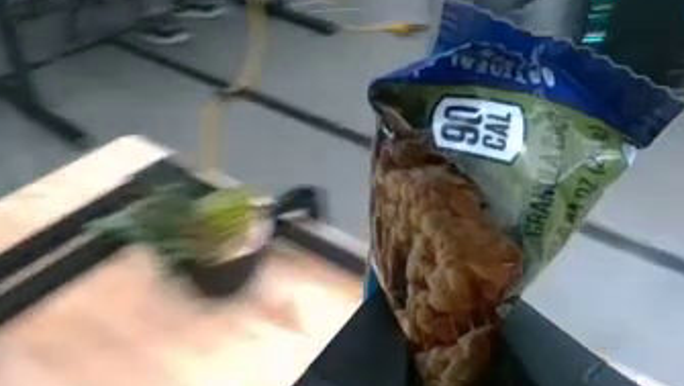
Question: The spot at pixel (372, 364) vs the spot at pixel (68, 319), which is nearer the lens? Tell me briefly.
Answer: The spot at pixel (372, 364) is nearer the lens.

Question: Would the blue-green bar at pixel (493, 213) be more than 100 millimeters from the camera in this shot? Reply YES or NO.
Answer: NO

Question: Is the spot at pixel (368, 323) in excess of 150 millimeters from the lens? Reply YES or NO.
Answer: NO

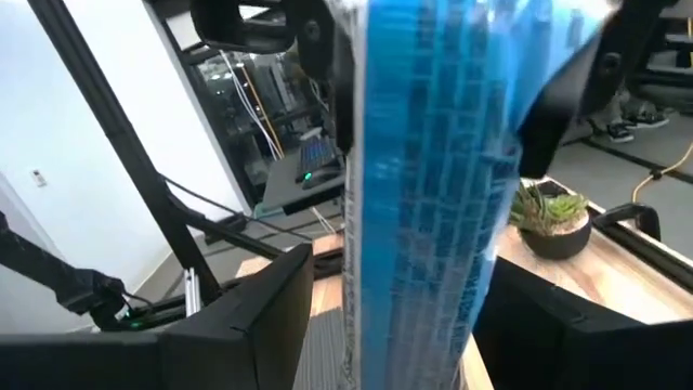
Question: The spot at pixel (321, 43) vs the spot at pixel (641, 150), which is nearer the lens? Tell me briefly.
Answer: The spot at pixel (321, 43) is nearer the lens.

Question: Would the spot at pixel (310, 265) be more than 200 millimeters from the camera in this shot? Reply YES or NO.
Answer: NO

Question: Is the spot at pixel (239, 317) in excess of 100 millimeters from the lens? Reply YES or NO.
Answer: NO

